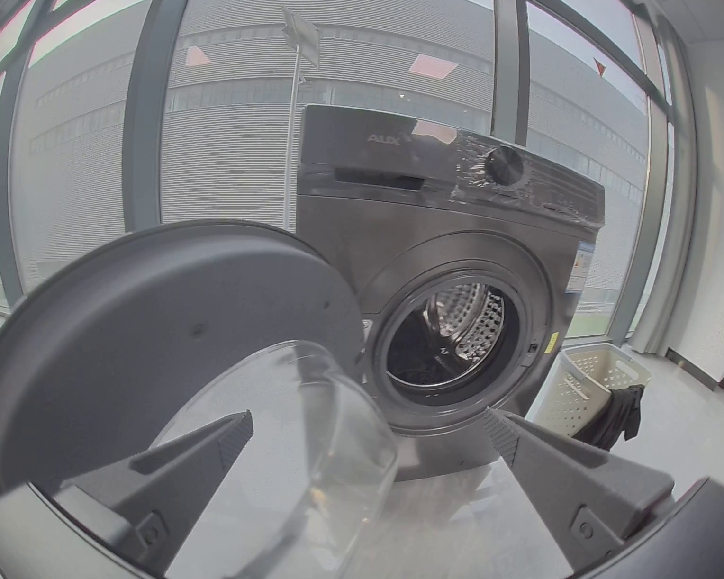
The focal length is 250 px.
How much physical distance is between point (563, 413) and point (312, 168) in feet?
3.187

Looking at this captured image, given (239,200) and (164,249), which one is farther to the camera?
(239,200)

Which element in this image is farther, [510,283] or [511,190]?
[510,283]

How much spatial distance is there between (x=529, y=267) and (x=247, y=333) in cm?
45.9

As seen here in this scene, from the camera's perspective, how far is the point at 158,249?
90 mm

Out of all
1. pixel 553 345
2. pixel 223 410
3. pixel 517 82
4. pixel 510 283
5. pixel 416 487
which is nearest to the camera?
pixel 223 410

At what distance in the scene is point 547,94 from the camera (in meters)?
0.791

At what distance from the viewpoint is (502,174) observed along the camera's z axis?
31.9 cm

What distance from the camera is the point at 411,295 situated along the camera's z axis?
0.387 metres

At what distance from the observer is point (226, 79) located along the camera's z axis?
71.6 centimetres

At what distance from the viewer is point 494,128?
2.871ft

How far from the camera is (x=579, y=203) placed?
1.150 feet

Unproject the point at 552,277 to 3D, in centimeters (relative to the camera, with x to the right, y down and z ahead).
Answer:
(36.9, -2.4, 40.4)

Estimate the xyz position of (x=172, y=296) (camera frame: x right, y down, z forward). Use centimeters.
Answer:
(-8.4, 0.3, 9.3)

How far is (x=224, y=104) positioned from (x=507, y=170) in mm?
1035

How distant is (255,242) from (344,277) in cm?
22.5

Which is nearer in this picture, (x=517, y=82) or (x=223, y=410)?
(x=223, y=410)

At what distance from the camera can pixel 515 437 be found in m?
0.067

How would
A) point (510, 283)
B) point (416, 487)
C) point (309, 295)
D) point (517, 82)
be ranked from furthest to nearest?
point (517, 82)
point (416, 487)
point (510, 283)
point (309, 295)

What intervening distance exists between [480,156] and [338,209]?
8.80 inches

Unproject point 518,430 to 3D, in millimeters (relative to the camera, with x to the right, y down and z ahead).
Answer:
(52, 47, 67)

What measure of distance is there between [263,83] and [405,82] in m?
0.557

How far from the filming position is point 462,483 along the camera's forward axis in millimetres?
588
